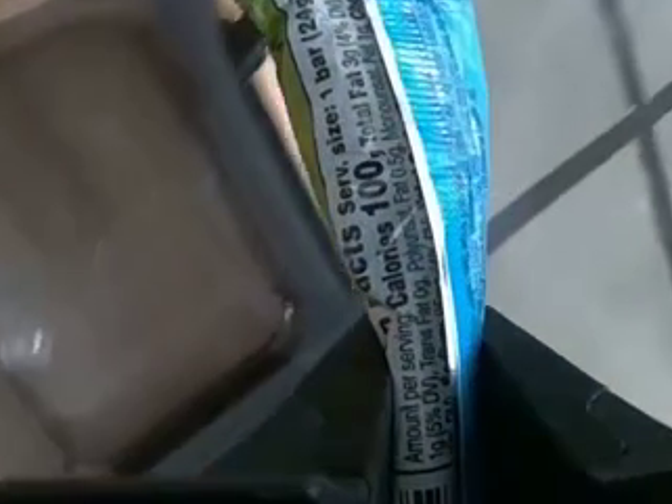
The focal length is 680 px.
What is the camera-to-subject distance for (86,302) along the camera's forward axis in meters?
0.293

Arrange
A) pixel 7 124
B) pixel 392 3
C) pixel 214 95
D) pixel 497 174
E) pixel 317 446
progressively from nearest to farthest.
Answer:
pixel 317 446
pixel 392 3
pixel 7 124
pixel 214 95
pixel 497 174

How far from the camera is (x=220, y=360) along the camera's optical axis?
1.072ft

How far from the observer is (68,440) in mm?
298

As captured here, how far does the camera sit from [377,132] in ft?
0.267

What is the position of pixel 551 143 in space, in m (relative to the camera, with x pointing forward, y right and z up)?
(1.575, 0.513, 0.259)

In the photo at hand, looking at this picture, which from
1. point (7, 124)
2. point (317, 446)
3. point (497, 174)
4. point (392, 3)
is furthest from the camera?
point (497, 174)

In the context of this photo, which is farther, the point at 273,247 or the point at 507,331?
the point at 273,247

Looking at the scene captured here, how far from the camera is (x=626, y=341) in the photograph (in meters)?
1.818

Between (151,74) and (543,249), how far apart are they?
143.2cm

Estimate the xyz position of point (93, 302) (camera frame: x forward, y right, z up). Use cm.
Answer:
(29.4, -10.3, -2.1)

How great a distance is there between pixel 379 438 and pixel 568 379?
2.4 cm

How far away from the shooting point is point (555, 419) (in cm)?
6.7

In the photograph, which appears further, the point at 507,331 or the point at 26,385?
the point at 26,385

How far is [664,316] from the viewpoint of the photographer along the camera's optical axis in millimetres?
1889

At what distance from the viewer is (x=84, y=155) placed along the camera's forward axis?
0.283 m

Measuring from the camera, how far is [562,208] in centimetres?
161.6

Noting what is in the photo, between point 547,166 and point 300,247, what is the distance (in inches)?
53.80

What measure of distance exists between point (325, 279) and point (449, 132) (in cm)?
25.9

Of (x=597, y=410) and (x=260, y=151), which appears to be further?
(x=260, y=151)

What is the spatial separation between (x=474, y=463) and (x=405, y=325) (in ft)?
0.065

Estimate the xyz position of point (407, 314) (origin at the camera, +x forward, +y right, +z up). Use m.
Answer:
(0.082, 0.009, -0.007)

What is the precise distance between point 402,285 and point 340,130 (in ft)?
0.067
